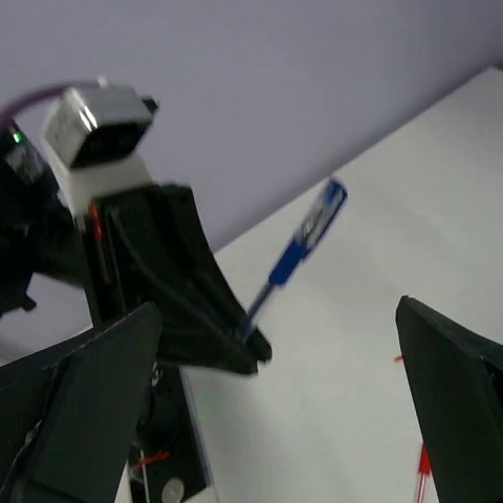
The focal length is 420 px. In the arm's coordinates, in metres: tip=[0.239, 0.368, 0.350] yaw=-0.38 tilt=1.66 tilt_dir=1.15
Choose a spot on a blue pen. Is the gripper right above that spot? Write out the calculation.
Blue pen: pixel (296, 257)
Going straight down, the gripper lands: below the picture
Error right in the picture ≈ -0.001 m
Error up in the picture ≈ 0.045 m
Picture right, in the arm's axes = (cos(yaw), sin(yaw)) = (cos(-0.38), sin(-0.38)) = (0.929, -0.371)
Picture up, in the arm's axes = (-sin(yaw), cos(yaw)) = (0.371, 0.929)
Move = error right × picture right + error up × picture up = -0.001 × (0.929, -0.371) + 0.045 × (0.371, 0.929) = (0.016, 0.042) m
Target = tip + move = (0.239, 0.368) + (0.016, 0.042) = (0.255, 0.410) m
Length of the move = √(0.016² + 0.042²) = 0.045 m
Lined up (within 0.02 m)? 0.045 ≥ 0.02, so no
